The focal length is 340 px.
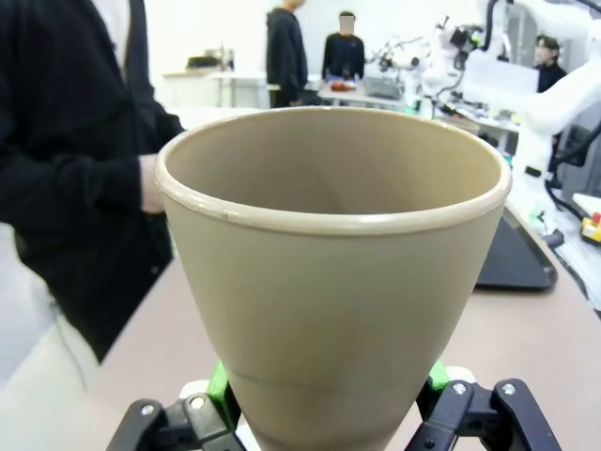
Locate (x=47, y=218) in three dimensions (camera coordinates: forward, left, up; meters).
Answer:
(0.376, 0.343, 0.017)

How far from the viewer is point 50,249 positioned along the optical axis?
1.383ft

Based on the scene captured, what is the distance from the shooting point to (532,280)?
1.349 ft

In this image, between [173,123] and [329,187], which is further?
[173,123]

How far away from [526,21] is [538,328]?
16.008 ft

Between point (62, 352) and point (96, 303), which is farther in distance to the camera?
point (62, 352)

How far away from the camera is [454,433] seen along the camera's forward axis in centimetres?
7.3

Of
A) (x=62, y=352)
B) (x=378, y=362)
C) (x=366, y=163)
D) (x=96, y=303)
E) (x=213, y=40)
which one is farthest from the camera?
(x=213, y=40)

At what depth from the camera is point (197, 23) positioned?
3.960 metres

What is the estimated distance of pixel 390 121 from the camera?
10.2 cm

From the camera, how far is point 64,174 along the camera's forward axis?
1.234ft

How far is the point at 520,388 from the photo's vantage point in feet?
0.266

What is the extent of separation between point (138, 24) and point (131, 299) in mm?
484

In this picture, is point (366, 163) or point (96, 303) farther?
point (96, 303)

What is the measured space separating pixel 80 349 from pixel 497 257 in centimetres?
154.5

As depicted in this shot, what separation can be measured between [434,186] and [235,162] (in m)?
0.060

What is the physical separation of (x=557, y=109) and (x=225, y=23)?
13.710 feet

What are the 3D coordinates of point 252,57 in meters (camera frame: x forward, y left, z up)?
(3.600, 0.555, 2.004)

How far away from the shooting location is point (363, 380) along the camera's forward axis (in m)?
0.071

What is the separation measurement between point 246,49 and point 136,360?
3994 millimetres

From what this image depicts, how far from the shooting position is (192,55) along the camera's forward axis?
420.1cm

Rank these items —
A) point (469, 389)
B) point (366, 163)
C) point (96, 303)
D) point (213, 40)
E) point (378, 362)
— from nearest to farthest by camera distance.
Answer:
point (378, 362), point (469, 389), point (366, 163), point (96, 303), point (213, 40)

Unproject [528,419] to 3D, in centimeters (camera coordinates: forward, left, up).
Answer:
(6.8, -6.2, -5.1)
